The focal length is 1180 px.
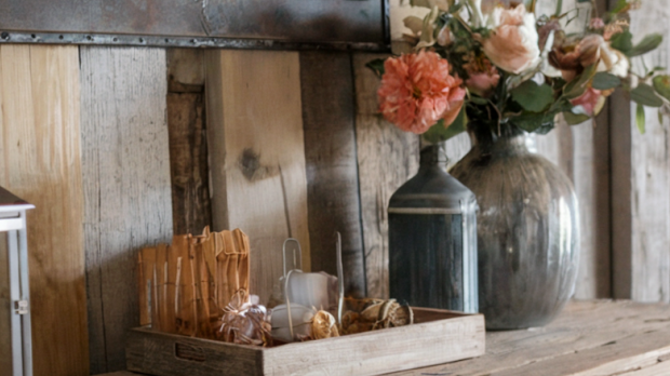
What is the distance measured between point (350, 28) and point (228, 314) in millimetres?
607

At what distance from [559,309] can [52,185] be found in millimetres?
818

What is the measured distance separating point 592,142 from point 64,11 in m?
1.28

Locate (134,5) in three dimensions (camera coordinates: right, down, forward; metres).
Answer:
(-0.27, -0.25, 1.62)

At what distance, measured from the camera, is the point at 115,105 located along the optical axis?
163 cm

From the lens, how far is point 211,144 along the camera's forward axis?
5.77 feet

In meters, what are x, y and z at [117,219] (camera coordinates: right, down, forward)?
(-0.30, 0.04, 1.64)

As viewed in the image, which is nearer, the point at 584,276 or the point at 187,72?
the point at 187,72

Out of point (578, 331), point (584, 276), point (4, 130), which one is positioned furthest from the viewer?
point (584, 276)

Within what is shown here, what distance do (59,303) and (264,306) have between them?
28cm

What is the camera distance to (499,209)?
1837 millimetres

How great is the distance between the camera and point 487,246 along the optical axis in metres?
1.83

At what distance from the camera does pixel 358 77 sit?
1961 mm

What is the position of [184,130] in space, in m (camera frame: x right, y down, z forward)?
(-0.22, -0.08, 1.74)

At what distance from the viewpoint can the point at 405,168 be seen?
205 centimetres

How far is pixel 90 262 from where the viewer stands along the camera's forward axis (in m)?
1.61

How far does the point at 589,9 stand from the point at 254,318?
1.20m

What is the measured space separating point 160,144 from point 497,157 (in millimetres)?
542

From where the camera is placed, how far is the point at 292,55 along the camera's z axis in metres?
1.85

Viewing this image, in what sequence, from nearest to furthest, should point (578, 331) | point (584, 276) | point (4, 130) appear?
point (4, 130)
point (578, 331)
point (584, 276)

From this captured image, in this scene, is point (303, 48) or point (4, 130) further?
point (303, 48)

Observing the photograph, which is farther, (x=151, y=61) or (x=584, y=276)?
(x=584, y=276)

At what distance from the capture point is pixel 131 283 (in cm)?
166
